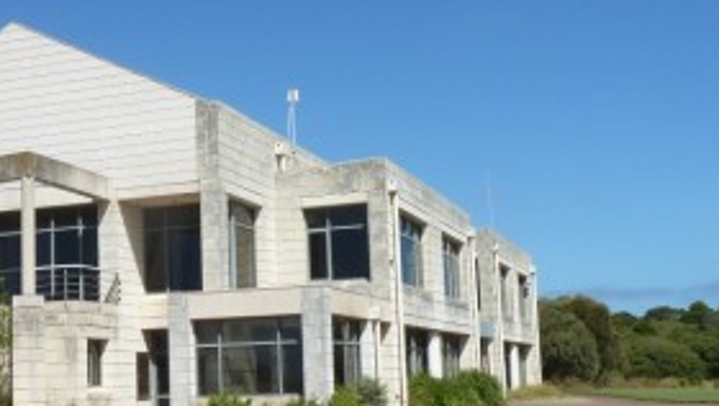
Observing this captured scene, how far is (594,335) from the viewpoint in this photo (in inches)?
2840

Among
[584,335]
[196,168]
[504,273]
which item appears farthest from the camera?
[584,335]

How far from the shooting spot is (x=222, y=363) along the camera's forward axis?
29.0 meters

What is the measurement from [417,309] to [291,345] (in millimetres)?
9671

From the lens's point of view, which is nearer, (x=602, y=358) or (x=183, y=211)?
(x=183, y=211)

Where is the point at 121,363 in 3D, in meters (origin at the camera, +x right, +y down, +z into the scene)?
(-6.11, 4.15, 29.97)

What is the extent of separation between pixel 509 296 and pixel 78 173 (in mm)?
29871

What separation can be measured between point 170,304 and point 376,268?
297 inches

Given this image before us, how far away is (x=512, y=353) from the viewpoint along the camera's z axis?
5641cm

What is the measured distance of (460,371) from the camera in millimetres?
42614

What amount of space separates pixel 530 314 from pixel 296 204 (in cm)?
2823

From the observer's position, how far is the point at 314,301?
28.4m

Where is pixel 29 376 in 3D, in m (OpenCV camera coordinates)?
(-7.25, 3.83, 25.32)

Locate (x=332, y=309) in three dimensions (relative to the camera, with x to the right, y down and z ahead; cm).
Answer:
(-67, 260, 2894)

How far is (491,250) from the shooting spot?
171 ft

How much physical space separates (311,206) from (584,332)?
36244mm

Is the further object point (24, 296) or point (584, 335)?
point (584, 335)

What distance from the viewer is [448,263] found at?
44768 millimetres

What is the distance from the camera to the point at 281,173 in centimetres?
3611

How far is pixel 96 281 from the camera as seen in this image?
32.0 meters

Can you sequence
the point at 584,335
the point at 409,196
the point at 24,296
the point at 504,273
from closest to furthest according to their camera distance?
the point at 24,296 < the point at 409,196 < the point at 504,273 < the point at 584,335

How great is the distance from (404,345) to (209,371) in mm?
8036

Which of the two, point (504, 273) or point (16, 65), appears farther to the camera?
point (504, 273)
